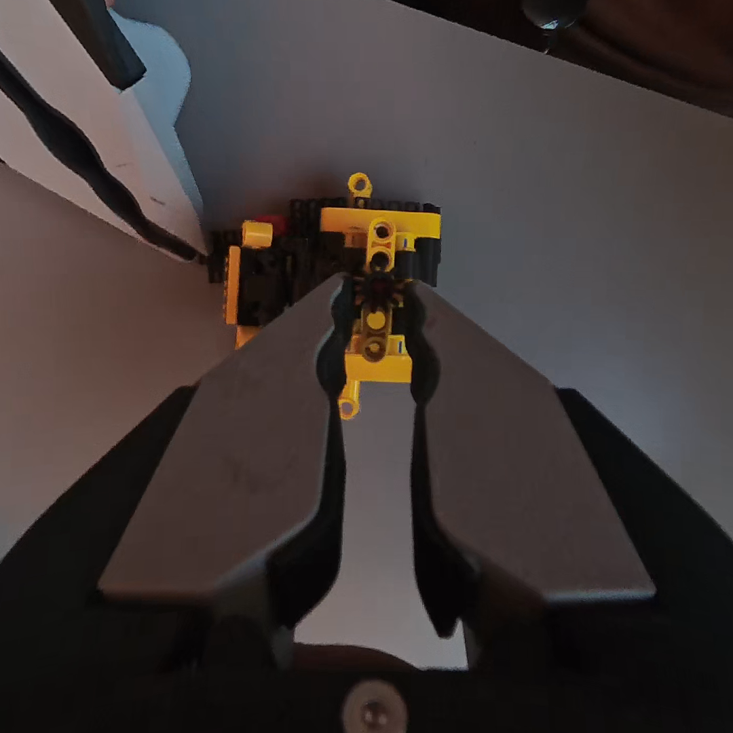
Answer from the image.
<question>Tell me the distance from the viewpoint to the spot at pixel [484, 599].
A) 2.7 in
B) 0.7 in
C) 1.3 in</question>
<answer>A</answer>
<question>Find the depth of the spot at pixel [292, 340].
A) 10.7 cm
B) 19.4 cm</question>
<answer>A</answer>
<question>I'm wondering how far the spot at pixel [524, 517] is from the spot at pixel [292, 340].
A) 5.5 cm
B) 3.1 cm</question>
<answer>A</answer>
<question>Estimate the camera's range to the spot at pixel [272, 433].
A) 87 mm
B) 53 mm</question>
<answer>A</answer>
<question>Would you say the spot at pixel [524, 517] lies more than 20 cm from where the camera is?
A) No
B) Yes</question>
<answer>A</answer>
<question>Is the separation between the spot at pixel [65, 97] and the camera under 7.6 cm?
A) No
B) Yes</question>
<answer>A</answer>
